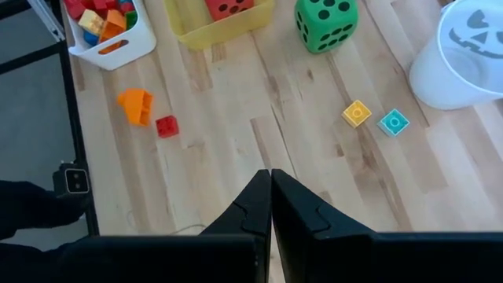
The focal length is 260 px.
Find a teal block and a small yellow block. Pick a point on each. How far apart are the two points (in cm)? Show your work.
Teal block: at (394, 123), depth ≈ 40.7 cm
Small yellow block: at (357, 112), depth ≈ 41.2 cm
Difference in the image plane ≈ 6.0 cm
Depth difference = 41.2 − 40.7 = 0.5 cm
Straight-line distance = √(difference in the image plane² + depth difference²) = √(6.0² + 0.5²) = 6.0 cm
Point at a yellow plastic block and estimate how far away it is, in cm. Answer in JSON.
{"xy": [91, 22], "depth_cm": 46.4}
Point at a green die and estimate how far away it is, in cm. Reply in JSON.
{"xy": [325, 16], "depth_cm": 39.1}
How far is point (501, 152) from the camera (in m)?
0.393
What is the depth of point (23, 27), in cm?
163.5
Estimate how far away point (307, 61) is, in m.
0.459
